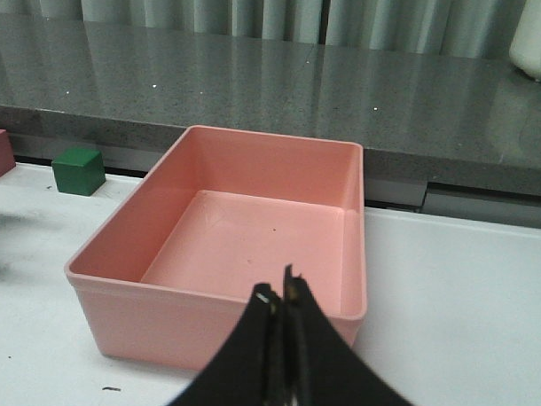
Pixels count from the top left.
The z-distance from the camera to the point at (291, 227) is 22.8 inches.
Measured from the camera, the point at (233, 242) sits behind the point at (59, 336) by 4.9 inches.
The real-world distance between the point at (233, 383) and the point at (231, 12) is approximately 47.7 inches.
The estimated depth of the point at (403, 378) from the camera is 15.7 inches.
As for the point at (233, 383) and the point at (231, 12), the farther away is the point at (231, 12).
